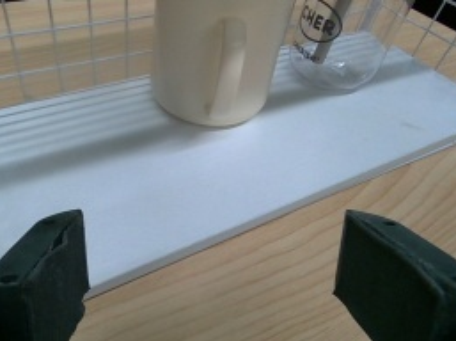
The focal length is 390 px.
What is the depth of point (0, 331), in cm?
6.9
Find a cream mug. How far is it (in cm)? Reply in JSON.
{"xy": [219, 36], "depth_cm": 20.8}
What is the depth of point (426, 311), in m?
0.070
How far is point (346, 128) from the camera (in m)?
0.277
